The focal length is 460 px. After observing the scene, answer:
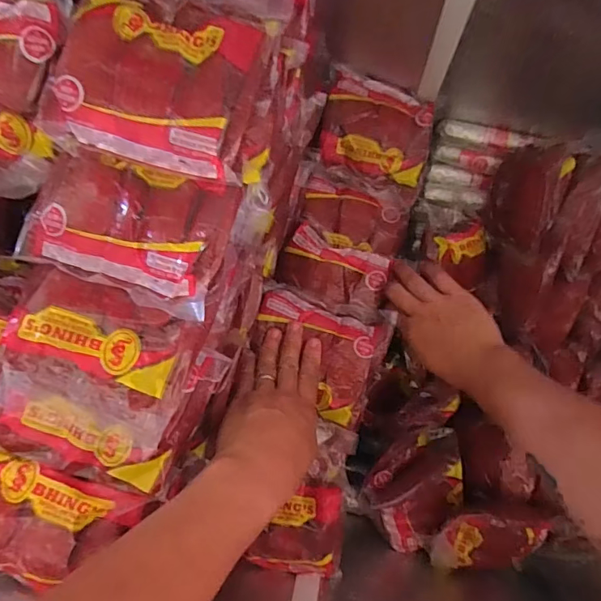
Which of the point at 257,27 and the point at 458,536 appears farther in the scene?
the point at 458,536

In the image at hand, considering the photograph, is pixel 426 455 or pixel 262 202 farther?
pixel 426 455

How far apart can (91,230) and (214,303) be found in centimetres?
9.5

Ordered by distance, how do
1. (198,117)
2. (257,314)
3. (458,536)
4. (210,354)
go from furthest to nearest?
(458,536) → (257,314) → (210,354) → (198,117)

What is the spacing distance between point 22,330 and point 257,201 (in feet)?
0.608

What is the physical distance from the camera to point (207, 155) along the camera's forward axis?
11.75 inches

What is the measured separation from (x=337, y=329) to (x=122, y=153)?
0.242 m

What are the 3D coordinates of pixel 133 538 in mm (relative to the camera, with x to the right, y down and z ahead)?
(-95, 136, 263)

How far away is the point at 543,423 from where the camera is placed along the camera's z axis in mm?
331

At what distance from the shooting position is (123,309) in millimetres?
307

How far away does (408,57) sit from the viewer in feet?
1.719

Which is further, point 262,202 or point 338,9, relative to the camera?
point 338,9

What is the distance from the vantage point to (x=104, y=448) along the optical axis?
1.032ft

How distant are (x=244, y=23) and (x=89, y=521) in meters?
0.343

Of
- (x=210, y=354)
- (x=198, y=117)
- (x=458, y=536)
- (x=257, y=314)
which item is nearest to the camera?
(x=198, y=117)

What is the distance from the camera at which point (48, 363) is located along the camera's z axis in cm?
30.7

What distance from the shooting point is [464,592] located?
0.485 m

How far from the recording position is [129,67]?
296 millimetres

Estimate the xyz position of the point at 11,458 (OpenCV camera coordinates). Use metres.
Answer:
(-0.196, 0.107, 0.313)

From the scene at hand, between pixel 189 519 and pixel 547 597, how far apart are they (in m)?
0.411

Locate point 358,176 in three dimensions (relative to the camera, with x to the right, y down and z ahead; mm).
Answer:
(65, -140, 519)

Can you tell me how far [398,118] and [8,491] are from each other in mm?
487

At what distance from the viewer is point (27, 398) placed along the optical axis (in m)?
0.311
